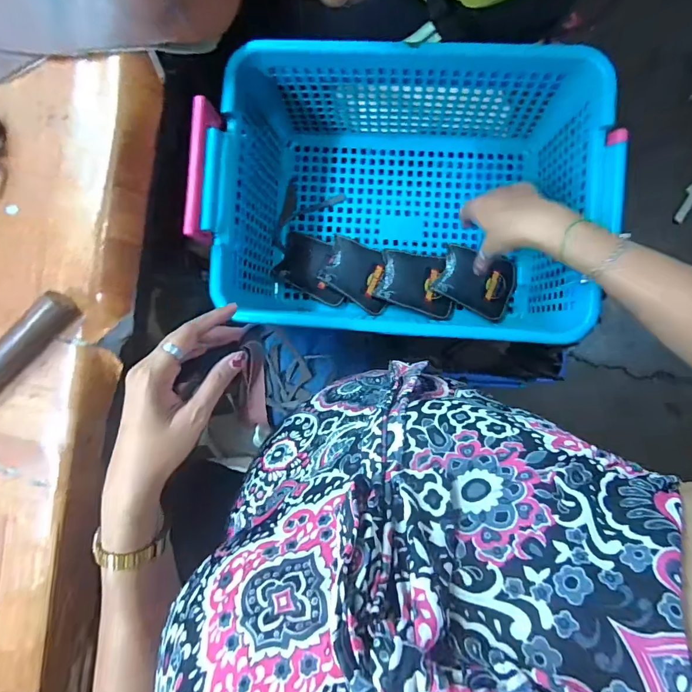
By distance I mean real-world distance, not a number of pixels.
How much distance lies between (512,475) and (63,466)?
403 millimetres

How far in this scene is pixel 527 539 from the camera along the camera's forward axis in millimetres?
183

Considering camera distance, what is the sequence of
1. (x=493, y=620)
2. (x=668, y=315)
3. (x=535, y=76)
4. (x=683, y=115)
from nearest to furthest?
(x=493, y=620) < (x=668, y=315) < (x=535, y=76) < (x=683, y=115)

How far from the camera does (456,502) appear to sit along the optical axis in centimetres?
21.4

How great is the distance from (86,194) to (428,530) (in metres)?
0.415

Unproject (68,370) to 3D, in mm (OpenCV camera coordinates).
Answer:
(-264, 22, 402)

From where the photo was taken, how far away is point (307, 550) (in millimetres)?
231

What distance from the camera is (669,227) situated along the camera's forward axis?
104.0 centimetres

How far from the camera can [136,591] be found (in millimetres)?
323

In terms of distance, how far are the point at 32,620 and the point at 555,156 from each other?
764 mm

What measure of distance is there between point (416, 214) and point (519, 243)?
0.219 metres

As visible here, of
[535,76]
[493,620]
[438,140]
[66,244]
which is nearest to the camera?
[493,620]

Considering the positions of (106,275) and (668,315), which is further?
(106,275)

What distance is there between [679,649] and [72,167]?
1.706 ft

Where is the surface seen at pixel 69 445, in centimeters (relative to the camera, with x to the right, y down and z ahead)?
(-26.2, 9.3, 40.3)

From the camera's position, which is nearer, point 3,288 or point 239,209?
point 3,288

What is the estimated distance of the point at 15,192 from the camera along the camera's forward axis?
394 millimetres

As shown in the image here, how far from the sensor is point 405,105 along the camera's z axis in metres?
0.525

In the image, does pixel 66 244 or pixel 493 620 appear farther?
pixel 66 244

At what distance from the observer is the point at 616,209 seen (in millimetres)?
408

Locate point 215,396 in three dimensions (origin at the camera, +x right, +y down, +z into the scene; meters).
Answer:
(-0.104, 0.039, 0.333)

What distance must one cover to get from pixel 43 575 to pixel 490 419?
1.442 feet

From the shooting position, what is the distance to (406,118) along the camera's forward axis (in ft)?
1.814
